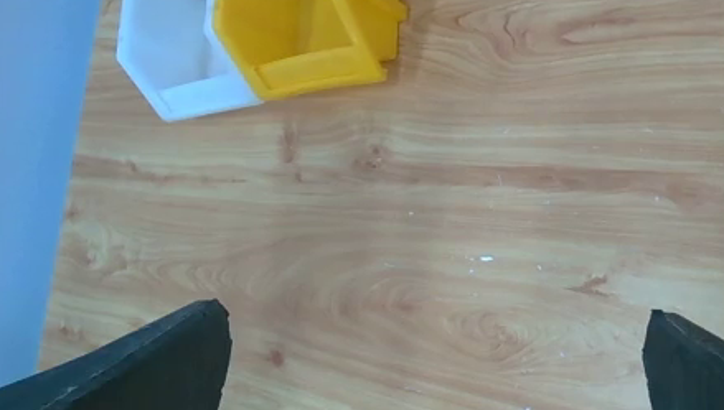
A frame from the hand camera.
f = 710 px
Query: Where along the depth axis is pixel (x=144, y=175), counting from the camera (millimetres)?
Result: Roughly 707 mm.
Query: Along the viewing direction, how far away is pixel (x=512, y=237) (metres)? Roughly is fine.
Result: Roughly 0.44 m.
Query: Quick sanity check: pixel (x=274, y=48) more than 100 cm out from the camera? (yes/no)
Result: No.
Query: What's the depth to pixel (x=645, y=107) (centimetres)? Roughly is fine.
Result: Roughly 40 cm.
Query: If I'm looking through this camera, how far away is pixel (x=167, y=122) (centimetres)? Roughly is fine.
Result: Roughly 70 cm.
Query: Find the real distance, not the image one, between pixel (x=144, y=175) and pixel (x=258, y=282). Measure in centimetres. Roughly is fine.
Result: Roughly 20 cm.
